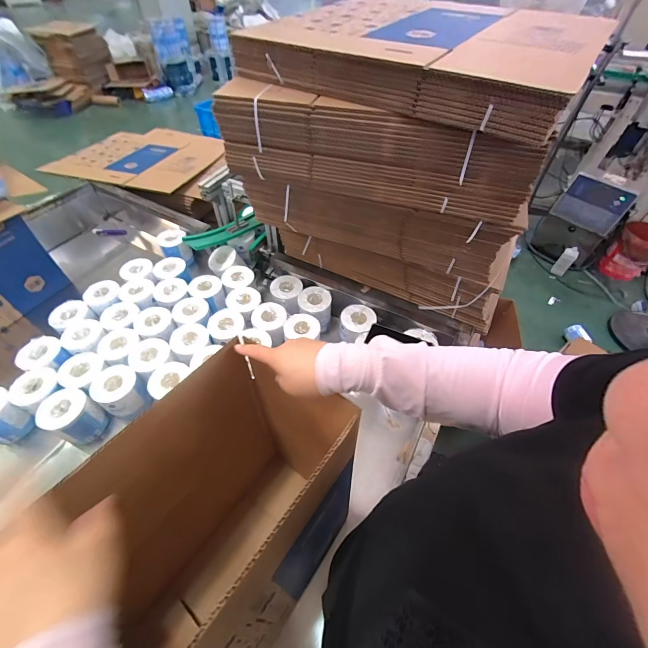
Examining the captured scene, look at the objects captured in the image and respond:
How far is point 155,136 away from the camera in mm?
1541

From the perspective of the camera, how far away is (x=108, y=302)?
2.988 feet

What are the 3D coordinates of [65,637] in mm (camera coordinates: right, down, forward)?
(-157, 190, 192)

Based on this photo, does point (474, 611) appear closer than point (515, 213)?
Yes

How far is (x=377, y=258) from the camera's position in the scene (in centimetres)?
80.4

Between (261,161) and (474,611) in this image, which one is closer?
(474,611)

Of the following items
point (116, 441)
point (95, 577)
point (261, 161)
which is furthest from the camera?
point (261, 161)

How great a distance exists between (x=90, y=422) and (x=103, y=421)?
37mm

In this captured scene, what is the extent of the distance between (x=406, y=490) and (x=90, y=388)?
2.441ft

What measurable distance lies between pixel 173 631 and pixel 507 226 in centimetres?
91.1

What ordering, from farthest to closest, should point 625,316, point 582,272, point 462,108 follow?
point 582,272 → point 625,316 → point 462,108

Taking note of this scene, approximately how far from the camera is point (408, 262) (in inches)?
29.86

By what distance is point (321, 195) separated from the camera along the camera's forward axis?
682mm

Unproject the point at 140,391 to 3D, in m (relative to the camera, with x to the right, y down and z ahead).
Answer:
(-0.437, 0.160, 0.752)

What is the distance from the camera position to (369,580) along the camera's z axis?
25.5 cm

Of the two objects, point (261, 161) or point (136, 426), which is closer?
point (136, 426)

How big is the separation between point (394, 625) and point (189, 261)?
1168 mm

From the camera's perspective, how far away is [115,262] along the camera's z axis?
4.637 ft

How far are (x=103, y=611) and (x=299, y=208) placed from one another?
71.1 centimetres

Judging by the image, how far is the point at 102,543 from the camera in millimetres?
251

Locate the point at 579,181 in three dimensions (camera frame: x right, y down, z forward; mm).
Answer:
(1649, -924, 2080)

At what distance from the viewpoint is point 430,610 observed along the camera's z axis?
0.19 meters

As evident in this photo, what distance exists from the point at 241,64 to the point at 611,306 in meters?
2.46
